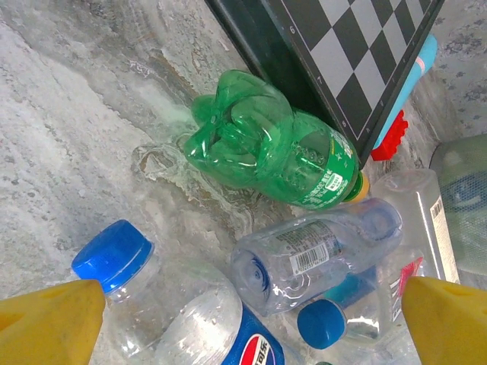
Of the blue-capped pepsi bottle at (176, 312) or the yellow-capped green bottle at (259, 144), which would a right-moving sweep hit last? the yellow-capped green bottle
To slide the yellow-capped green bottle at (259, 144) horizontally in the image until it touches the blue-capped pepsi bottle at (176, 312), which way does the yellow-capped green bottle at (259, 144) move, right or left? left
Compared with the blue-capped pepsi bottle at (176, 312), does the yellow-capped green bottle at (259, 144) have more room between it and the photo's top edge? no
